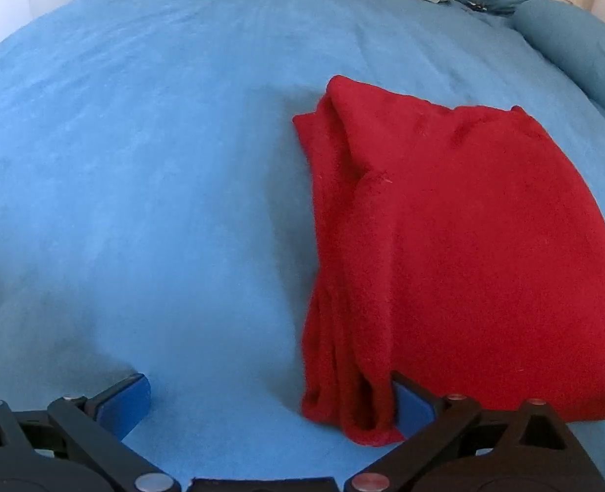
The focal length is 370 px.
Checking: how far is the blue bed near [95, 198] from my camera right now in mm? 196 mm.
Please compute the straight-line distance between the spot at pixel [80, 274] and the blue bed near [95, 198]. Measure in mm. 59 mm.
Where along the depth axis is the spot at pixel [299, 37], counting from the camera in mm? 439 mm.
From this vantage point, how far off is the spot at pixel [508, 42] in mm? 729 mm.
